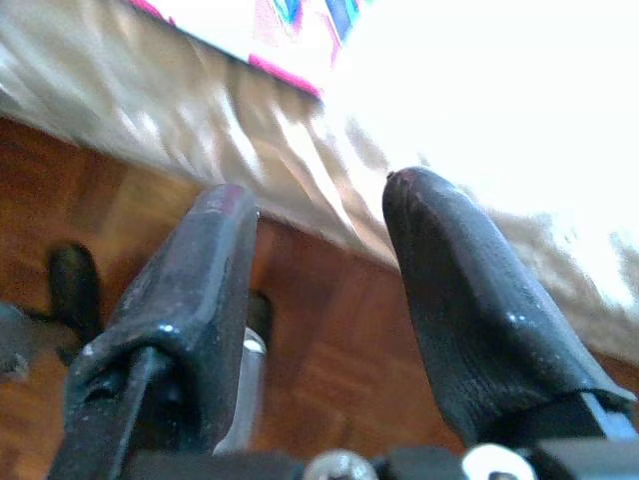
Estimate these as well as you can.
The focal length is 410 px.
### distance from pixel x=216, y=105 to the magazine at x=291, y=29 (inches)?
About 2.6 inches

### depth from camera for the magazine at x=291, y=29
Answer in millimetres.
About 246 millimetres

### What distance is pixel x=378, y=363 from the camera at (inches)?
About 27.9 inches

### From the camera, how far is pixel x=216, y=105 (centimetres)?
About 25.9 centimetres

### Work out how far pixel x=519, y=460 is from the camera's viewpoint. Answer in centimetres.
About 5.4 centimetres

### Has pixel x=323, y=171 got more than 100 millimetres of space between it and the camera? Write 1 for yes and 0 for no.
1

